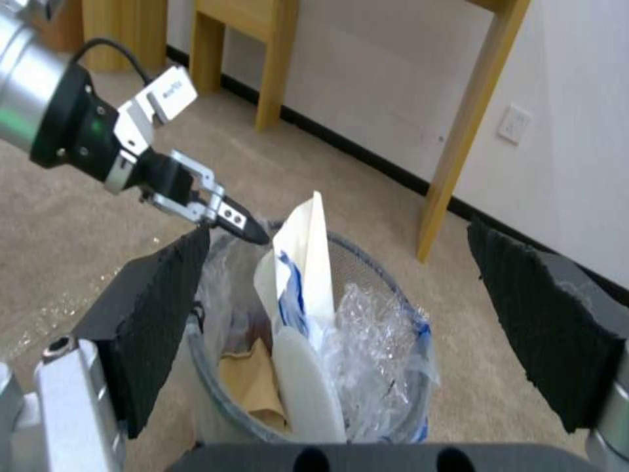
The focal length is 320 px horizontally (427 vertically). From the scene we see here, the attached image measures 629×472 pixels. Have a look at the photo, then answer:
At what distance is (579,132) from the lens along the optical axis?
1.18 m

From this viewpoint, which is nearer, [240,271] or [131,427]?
[131,427]

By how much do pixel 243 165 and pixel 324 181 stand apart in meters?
0.30

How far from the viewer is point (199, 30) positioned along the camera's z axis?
1326 mm

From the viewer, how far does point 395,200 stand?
1.29m

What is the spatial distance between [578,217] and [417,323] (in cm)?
132.8

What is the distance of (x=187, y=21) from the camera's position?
5.261 feet

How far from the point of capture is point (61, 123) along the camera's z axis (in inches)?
9.07

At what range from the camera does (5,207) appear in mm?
638

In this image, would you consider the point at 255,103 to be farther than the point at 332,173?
Yes

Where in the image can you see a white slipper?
(308, 386)

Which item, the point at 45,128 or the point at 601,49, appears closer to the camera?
the point at 45,128

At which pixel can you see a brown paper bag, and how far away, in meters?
[251,386], 0.309 meters

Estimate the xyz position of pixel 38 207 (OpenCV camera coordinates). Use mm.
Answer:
(-578, -46, 663)

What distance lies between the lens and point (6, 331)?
1.551ft

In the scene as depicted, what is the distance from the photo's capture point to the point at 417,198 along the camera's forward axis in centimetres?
137.6

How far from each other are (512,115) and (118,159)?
4.521 feet

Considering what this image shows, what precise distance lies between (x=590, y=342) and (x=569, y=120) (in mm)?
1453

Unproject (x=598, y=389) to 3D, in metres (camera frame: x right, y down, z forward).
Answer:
(0.064, 0.026, 0.072)
